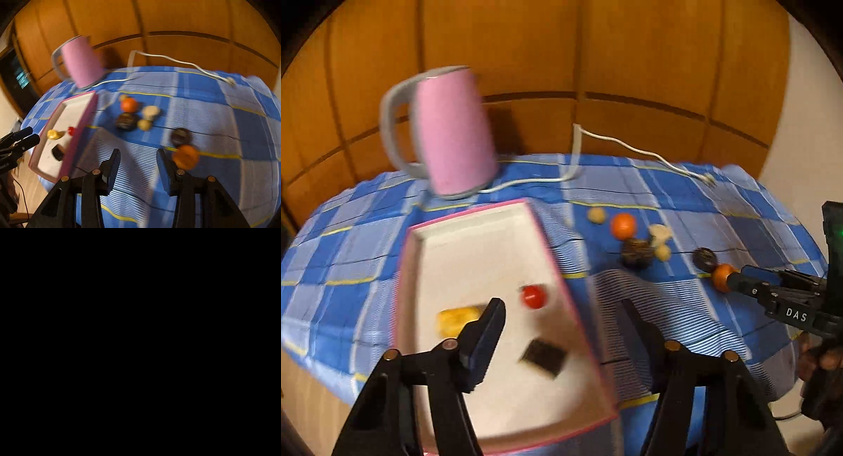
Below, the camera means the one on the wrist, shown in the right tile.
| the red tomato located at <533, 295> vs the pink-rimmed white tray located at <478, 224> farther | the pink-rimmed white tray |
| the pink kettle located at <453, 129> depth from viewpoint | 27.9 cm |
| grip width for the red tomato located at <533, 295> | 2.7 cm |
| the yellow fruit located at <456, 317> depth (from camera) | 18.1 cm |
